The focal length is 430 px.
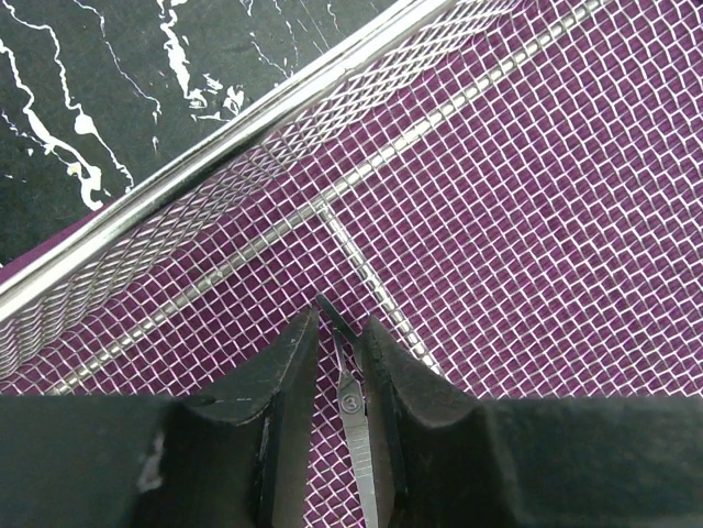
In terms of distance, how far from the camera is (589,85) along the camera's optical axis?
0.489 feet

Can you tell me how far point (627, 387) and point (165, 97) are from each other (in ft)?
0.666

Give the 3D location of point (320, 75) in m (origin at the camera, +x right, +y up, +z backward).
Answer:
(-0.005, 0.038, -0.085)

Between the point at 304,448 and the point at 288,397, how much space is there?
38 mm

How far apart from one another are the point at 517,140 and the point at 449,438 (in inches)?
5.41

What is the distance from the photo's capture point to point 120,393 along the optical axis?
0.512ft

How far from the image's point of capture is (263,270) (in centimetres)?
15.4

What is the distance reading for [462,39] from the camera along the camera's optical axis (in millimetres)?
138

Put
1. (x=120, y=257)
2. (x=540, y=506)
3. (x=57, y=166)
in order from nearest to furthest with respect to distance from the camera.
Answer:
(x=540, y=506) < (x=120, y=257) < (x=57, y=166)

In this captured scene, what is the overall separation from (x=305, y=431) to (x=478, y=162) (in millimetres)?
105

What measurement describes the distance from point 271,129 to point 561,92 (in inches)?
4.47

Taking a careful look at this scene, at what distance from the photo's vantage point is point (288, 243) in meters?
0.153

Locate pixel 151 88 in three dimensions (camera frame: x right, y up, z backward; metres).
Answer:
(-0.067, 0.062, -0.149)

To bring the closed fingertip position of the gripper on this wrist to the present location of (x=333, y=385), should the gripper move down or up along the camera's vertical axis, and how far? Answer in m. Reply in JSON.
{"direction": "down", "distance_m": 0.025}

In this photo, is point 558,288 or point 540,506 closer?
point 540,506

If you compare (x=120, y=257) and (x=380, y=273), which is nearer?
(x=120, y=257)

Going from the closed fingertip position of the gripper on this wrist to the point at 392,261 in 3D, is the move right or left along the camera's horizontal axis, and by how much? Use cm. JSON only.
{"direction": "right", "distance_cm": 1.9}

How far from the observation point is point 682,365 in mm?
164

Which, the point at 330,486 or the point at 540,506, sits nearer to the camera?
the point at 540,506

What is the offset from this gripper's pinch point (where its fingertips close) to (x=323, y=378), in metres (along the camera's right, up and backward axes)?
(-0.006, -0.022, -0.010)

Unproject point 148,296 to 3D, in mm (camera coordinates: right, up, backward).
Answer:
(-69, -10, -152)

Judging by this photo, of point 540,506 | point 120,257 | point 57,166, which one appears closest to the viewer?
point 540,506

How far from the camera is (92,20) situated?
146 millimetres

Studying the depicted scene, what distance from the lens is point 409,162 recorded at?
15.0cm

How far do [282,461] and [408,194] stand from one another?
0.341 ft

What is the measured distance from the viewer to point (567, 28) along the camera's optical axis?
14.6 centimetres

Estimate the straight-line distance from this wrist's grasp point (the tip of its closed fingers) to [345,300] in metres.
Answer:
0.010
